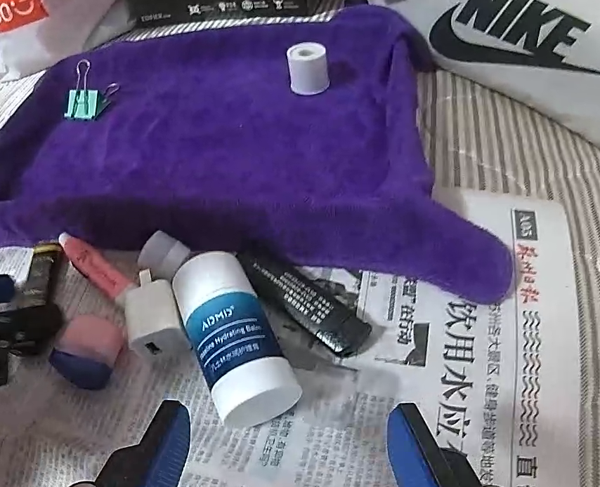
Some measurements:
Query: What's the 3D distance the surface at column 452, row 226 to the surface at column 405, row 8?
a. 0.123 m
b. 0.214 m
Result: b
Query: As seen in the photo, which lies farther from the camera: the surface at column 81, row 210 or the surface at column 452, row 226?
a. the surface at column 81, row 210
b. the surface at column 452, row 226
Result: a
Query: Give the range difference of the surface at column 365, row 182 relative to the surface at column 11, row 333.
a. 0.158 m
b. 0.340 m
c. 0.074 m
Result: c
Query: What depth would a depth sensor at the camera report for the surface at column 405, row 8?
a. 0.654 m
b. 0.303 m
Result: b
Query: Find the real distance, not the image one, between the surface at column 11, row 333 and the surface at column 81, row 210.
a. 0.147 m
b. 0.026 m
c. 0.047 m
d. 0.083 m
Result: d
